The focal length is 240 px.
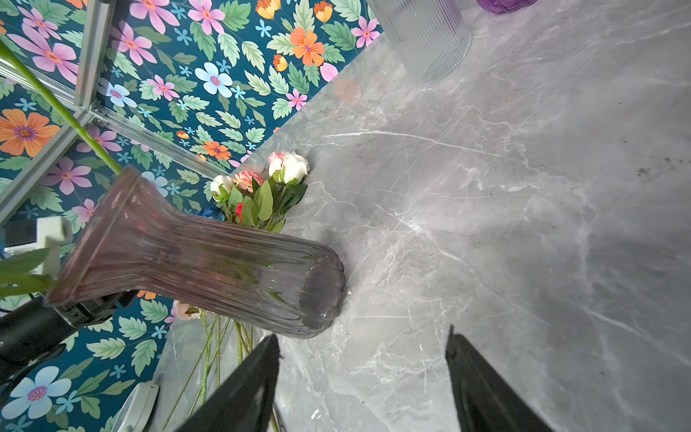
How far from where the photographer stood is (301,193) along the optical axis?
439 mm

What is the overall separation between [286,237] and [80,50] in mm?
729

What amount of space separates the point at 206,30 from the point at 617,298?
0.76 m

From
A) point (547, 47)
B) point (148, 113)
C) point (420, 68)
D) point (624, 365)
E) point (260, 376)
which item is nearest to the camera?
point (260, 376)

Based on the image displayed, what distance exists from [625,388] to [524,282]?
64mm

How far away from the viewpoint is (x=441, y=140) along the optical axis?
27.3 cm

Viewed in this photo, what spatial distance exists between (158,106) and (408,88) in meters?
0.75

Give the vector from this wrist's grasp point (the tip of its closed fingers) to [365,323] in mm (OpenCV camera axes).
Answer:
(6, 59, 150)

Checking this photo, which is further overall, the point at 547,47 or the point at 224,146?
the point at 224,146

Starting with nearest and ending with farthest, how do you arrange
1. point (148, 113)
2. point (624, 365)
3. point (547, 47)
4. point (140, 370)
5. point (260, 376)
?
1. point (260, 376)
2. point (624, 365)
3. point (547, 47)
4. point (140, 370)
5. point (148, 113)

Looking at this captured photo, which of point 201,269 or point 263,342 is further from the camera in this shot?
point 201,269

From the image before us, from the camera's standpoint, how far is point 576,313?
0.15m

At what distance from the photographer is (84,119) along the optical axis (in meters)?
0.67

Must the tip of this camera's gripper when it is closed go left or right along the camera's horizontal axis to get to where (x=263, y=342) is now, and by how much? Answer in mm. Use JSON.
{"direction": "left", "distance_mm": 33}

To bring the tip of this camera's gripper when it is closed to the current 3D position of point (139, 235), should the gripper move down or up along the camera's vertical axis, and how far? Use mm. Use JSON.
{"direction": "up", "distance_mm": 33}

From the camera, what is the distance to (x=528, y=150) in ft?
0.68

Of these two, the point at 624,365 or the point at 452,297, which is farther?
the point at 452,297

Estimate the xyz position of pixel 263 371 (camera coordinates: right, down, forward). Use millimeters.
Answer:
(-33, 51, 80)

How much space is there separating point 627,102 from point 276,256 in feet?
1.00

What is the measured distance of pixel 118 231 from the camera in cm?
15.3

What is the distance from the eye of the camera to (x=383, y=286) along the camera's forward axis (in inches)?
9.78

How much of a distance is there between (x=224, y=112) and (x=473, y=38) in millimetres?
674

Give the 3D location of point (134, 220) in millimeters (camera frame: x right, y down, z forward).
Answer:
(-152, 7, 162)

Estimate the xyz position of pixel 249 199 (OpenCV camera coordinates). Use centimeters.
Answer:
(-22.0, -1.8, 47.7)

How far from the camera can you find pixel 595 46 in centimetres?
20.3

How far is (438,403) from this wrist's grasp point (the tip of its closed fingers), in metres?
0.13

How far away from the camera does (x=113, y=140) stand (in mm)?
732
